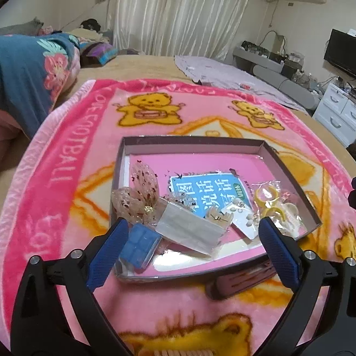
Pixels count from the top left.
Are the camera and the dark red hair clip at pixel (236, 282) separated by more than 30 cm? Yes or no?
No
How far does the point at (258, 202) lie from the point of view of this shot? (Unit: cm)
About 22.1 cm
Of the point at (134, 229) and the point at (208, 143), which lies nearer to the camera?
The point at (134, 229)
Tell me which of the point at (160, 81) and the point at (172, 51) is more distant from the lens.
The point at (172, 51)
